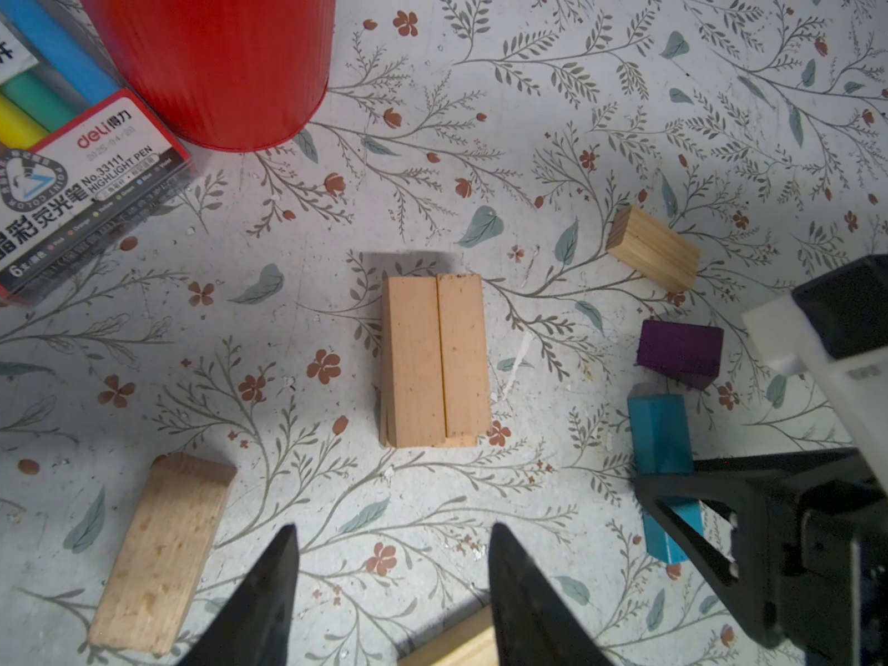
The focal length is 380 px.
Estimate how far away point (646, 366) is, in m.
0.24
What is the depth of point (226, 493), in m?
0.15
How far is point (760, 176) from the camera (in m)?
0.29
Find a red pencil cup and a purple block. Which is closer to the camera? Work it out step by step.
Red pencil cup: at (227, 63), depth ≈ 14.3 cm
Purple block: at (678, 352), depth ≈ 23.5 cm
Compare the depths: 14.3 < 23.5
Closer: red pencil cup
